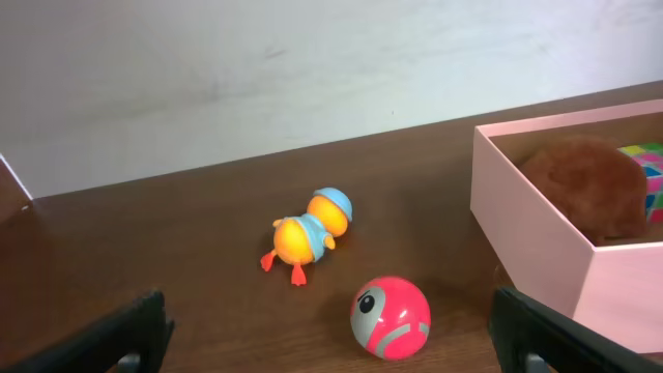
Prompt: Counting objects from the left edge of the photo, would the ball be counted before the multicoloured cube at [645, 153]?
Response: Yes.

Prompt: To get closer to the multicoloured cube at [645, 153], which way should the gripper slide sideways in the camera's view, left or right?
Response: Right.

Prompt: Suppose a sound pulse were emitted from the camera. Which would it hit later, the orange-and-blue duck toy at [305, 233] or the ball?
Response: The orange-and-blue duck toy.

Prompt: Switching sharp focus from the orange-and-blue duck toy to the ball, should the focus distance move nearer or farther?
Response: Nearer.

